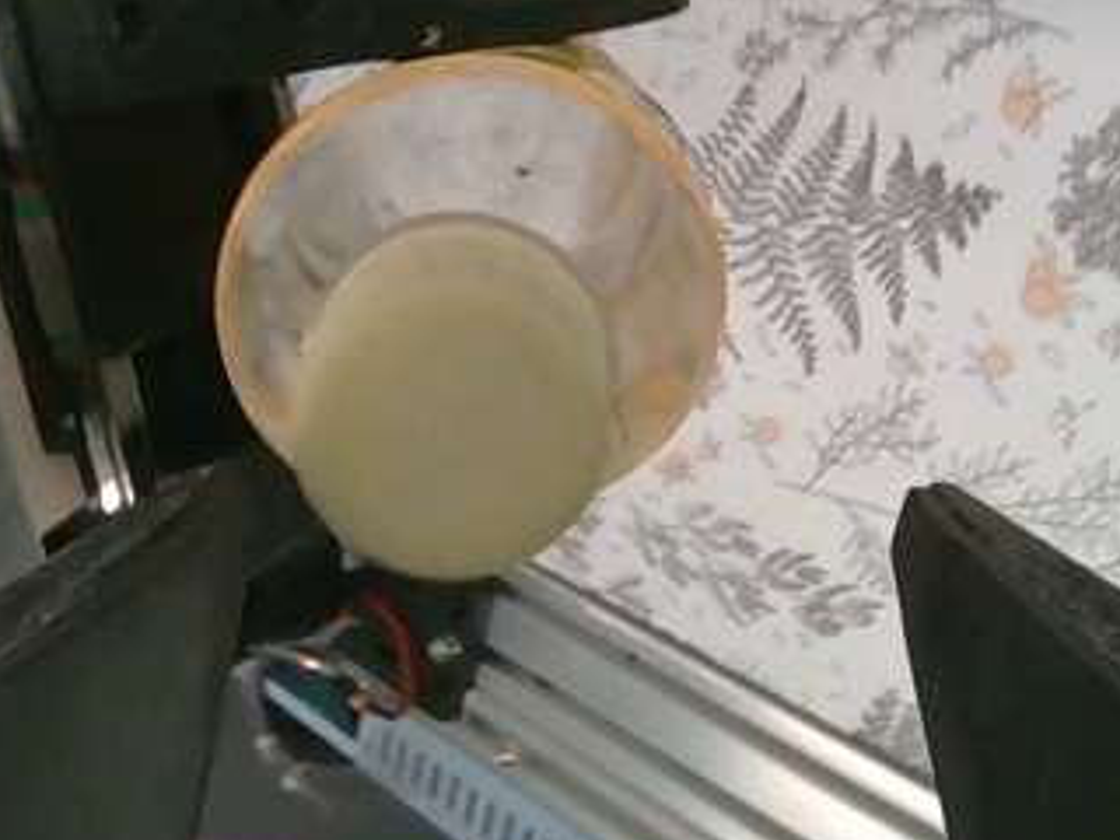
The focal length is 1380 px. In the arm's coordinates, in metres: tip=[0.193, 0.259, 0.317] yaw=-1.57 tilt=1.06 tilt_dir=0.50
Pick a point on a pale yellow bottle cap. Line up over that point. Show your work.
Pale yellow bottle cap: at (449, 407)
Spot straight below the gripper: (568, 500)
Error right in the picture ~ 0.008 m (measured in the arm's xy plane; from this camera angle, the point appears left of the landing spot)
Error up in the picture ~ 0.012 m
Picture right, in the arm's axes = (cos(yaw), sin(yaw)) = (cos(-1.57), sin(-1.57)) = (0.001, -1.000)
Picture up, in the arm's axes = (-sin(yaw), cos(yaw)) = (1.000, 0.001)
Move = error right * picture right + error up * picture up = 0.008 * (0.001, -1.000) + 0.012 * (1.000, 0.001) = (0.012, -0.008) m
New position = tip + move = (0.193, 0.259) + (0.012, -0.008) = (0.205, 0.251) m
Length of the move = sqrt(0.012**2 + (-0.008)**2) = 0.014 m
Lined up before moving (within 0.02 m)? 0.014 < 0.02, so yes
